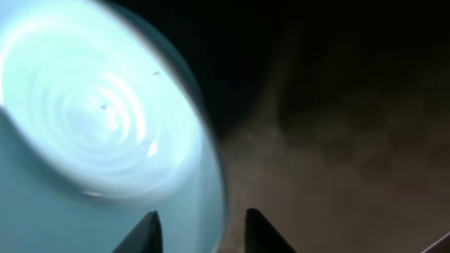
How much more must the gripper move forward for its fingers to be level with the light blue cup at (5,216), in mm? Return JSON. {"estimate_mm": 23}
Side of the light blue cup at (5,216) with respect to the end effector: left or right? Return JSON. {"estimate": "left"}
